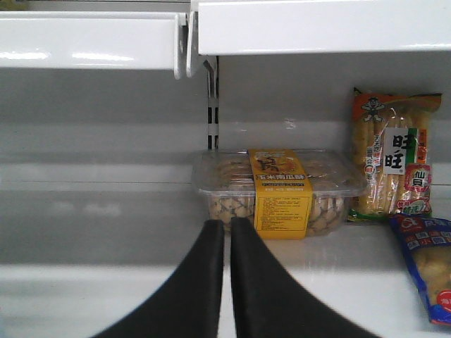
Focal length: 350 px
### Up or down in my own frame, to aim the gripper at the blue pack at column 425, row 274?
down

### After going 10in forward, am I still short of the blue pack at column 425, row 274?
no

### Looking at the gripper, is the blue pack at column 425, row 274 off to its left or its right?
right

